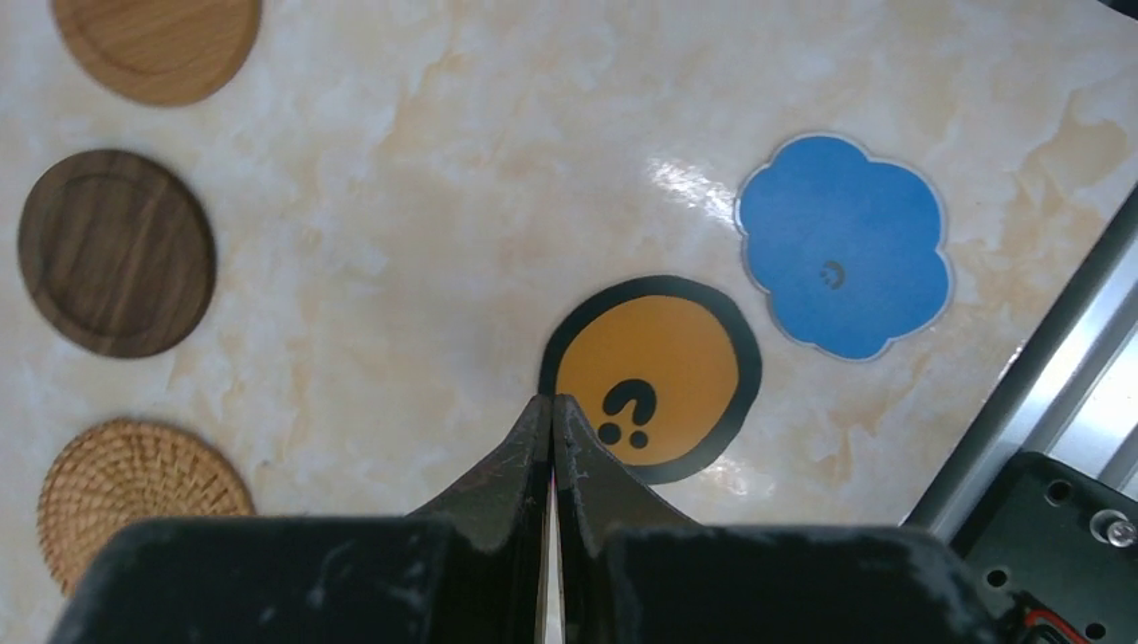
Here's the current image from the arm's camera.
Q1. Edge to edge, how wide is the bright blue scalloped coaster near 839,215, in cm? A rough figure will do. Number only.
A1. 7

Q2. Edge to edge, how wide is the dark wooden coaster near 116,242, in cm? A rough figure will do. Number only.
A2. 9

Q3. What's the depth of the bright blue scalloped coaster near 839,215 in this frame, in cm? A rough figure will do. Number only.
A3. 22

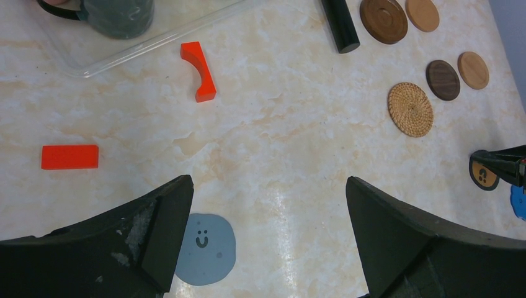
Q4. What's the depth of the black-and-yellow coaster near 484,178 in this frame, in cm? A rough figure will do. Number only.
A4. 53

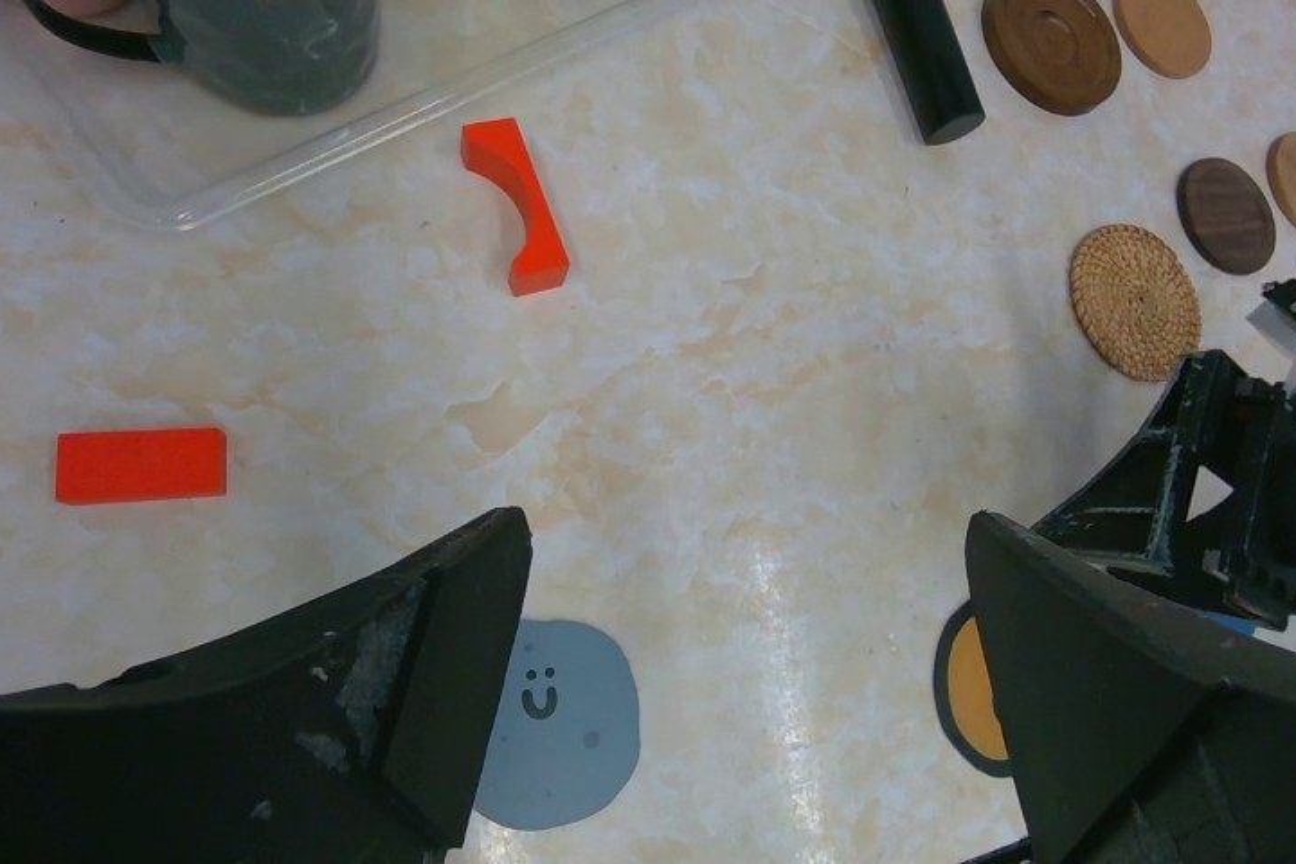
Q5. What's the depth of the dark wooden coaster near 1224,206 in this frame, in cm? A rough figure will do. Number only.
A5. 55

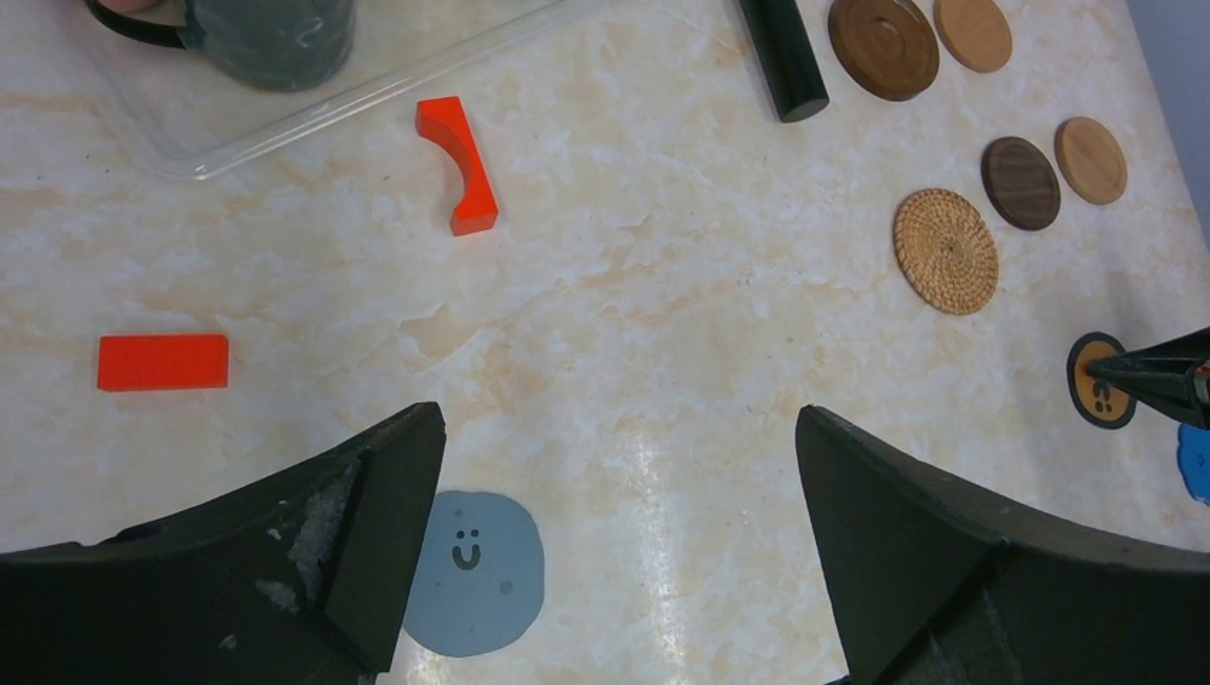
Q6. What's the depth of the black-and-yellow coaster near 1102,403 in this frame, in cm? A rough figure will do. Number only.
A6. 53

